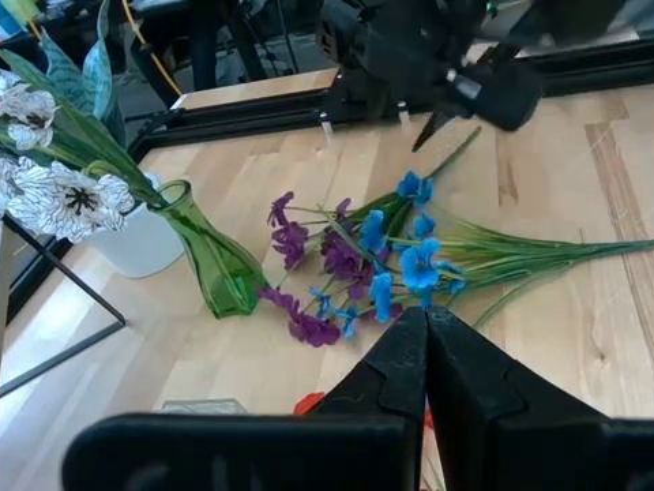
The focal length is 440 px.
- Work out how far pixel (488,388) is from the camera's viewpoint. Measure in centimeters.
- Somewhere near 6.3 centimeters.
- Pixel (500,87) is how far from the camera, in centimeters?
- Looks like 30.7 centimeters.
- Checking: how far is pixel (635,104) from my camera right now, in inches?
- I'd say 18.0 inches.
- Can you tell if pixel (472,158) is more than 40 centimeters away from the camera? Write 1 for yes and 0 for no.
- 1
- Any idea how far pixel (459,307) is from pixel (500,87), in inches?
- That's roughly 6.8 inches.
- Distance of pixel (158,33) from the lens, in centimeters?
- 210.4 centimeters.
